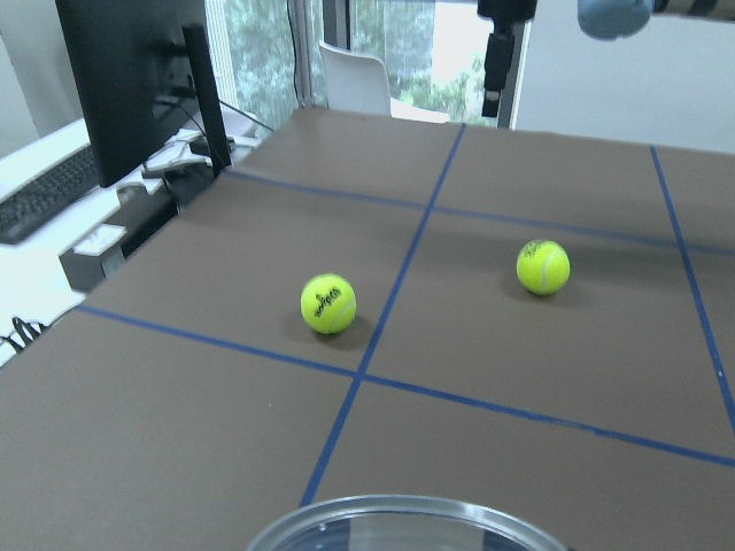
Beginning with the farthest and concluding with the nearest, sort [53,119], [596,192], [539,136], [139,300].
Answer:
1. [53,119]
2. [539,136]
3. [596,192]
4. [139,300]

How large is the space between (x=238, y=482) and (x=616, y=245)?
65.0 centimetres

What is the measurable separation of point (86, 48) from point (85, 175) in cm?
49.4

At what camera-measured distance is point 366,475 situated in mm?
508

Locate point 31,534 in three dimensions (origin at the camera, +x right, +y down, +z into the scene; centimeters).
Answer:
(-29.1, 22.3, 45.9)

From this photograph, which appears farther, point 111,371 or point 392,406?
point 111,371

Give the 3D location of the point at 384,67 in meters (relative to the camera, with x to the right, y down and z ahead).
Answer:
(0.059, -0.747, 1.889)

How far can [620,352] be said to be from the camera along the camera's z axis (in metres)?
0.639

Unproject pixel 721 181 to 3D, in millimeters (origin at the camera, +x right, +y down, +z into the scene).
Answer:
(669, -181, 1003)

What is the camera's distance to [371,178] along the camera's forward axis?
100.8 centimetres

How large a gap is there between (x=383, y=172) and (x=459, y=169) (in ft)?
0.497

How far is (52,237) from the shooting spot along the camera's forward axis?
1038 mm

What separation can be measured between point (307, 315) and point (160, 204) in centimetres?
51.5

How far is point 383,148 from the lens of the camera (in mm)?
1118

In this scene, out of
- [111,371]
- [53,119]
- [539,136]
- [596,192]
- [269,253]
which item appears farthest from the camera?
[53,119]

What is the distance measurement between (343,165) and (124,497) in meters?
0.727

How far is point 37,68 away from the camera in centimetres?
197.3

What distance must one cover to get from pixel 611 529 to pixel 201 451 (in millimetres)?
386

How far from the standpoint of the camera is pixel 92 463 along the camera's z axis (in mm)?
516

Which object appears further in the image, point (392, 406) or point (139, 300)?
point (139, 300)

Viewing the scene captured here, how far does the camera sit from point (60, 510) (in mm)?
477

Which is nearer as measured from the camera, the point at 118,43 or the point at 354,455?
the point at 354,455

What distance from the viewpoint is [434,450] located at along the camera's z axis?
1.741 ft
